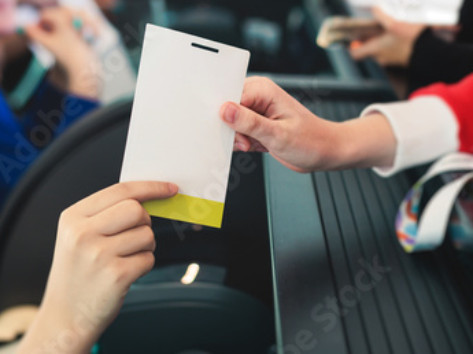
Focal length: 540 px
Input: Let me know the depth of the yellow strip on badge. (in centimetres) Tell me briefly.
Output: Approximately 42.6 centimeters.
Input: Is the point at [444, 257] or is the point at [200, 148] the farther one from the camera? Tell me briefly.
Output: Looks like the point at [444, 257].
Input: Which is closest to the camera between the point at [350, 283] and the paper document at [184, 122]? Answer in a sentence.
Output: The paper document at [184, 122] is in front.
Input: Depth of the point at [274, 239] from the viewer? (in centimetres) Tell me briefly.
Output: About 49.8 centimeters from the camera.
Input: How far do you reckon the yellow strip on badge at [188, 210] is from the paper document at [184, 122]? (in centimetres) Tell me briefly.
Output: roughly 7.2 centimeters
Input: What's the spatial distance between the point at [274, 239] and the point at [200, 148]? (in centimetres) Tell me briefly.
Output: Estimated: 13.3 centimeters.
